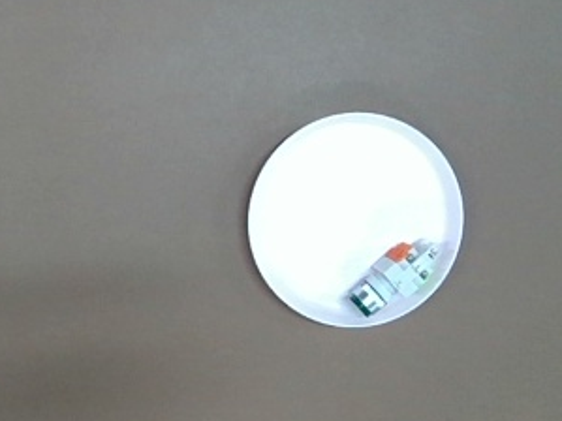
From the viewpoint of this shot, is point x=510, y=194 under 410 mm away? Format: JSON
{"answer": false}
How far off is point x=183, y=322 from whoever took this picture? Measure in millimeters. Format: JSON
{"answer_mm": 640}
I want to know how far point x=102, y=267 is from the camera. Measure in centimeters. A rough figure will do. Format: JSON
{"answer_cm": 63}
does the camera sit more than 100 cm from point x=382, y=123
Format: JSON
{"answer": false}
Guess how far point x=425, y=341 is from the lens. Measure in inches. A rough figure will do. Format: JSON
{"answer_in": 27}
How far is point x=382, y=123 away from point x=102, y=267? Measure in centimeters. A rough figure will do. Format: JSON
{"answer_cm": 27}
